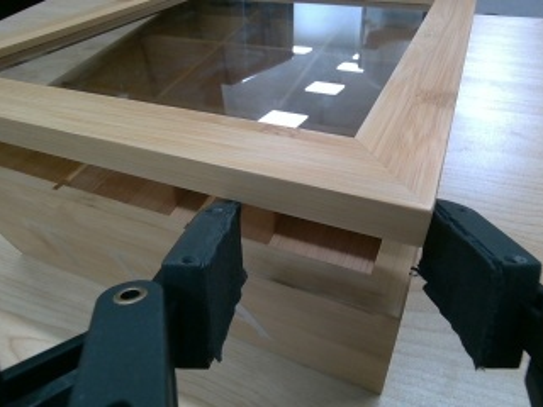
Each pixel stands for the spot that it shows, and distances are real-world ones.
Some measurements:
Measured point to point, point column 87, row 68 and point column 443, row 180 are 224 mm apart.
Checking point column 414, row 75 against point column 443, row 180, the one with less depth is point column 414, row 75.
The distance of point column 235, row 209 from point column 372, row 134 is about 40 mm.
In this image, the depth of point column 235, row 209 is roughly 90 mm.
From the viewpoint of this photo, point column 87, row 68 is 211 mm away.
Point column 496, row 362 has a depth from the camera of 69 mm.
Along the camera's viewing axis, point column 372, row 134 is 95 mm out.
